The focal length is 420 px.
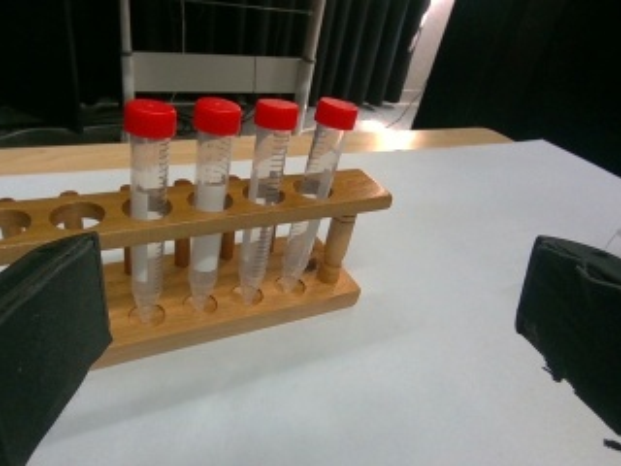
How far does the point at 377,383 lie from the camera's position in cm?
24.2

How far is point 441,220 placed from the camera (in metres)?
0.410

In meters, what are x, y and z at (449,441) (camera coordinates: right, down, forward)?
(0.070, 0.107, 0.222)

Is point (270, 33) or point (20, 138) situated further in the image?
point (270, 33)

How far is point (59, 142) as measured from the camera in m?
1.599

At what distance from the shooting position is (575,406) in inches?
10.17

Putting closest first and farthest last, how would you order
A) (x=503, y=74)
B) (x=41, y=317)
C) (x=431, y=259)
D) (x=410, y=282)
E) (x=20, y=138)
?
(x=41, y=317)
(x=410, y=282)
(x=431, y=259)
(x=503, y=74)
(x=20, y=138)

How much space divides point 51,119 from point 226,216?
1646 mm

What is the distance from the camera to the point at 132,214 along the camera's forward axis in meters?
0.185

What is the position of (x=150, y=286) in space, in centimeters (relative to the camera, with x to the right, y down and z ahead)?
(-8.3, 2.8, 21.1)

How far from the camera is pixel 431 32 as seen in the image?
2626mm

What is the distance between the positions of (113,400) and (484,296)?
0.863 ft

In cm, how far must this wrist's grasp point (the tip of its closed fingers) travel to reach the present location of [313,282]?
16.8

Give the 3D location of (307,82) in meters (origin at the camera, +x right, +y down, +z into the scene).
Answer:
(-0.015, -0.642, 1.806)

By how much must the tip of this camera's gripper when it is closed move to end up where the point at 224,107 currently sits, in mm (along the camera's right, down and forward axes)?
(-37, -63, 70)

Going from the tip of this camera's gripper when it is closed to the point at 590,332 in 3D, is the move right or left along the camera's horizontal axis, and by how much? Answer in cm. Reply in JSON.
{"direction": "right", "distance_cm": 4.8}

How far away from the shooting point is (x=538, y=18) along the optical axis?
1.345 meters

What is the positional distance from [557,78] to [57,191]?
1445 mm

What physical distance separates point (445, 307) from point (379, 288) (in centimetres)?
4.8

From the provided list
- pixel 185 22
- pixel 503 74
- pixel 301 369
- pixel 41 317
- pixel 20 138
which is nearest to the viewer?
pixel 41 317

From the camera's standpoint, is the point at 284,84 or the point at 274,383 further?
the point at 284,84

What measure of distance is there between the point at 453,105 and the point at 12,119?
1783 millimetres

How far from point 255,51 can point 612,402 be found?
2252 mm

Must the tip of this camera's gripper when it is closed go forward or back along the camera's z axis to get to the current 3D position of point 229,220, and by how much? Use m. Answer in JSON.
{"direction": "forward", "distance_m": 0.085}

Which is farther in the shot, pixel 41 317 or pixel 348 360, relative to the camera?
pixel 348 360

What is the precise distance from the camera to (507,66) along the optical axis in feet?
4.737

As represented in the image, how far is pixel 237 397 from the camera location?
21.5cm
